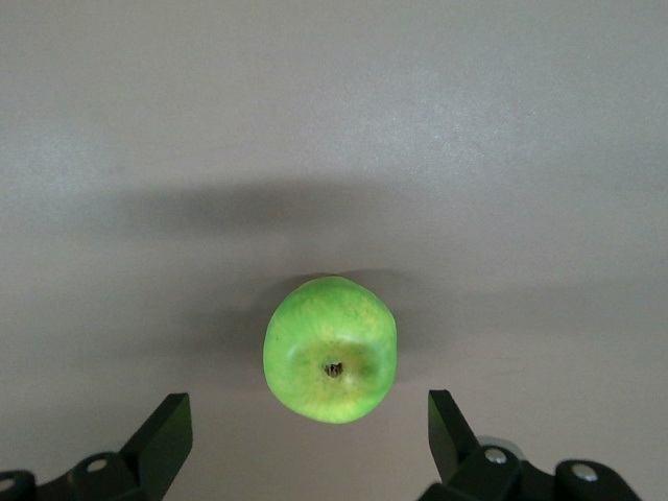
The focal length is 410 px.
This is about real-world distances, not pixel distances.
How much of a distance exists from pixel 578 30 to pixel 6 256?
1.246ft

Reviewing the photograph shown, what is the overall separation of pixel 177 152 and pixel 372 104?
122 mm

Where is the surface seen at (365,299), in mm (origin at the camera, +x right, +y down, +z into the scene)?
(17, 27, 232)

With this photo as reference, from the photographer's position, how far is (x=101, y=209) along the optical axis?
257 millimetres

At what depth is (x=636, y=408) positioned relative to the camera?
273mm

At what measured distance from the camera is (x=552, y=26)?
0.224 metres

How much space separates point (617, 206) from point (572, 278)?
2.00 inches

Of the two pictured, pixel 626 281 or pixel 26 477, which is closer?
pixel 26 477

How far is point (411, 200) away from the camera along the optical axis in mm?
249

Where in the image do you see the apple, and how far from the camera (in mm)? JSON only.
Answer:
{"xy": [331, 348], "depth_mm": 209}

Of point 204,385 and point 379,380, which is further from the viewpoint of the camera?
point 204,385

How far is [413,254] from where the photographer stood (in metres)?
0.256

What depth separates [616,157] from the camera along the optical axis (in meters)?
0.238

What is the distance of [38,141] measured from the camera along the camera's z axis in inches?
9.81

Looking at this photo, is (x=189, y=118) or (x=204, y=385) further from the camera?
(x=204, y=385)

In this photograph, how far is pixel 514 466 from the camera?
0.100 meters

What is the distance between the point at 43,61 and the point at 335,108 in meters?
0.177

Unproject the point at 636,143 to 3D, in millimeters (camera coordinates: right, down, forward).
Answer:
(177, -64, 236)
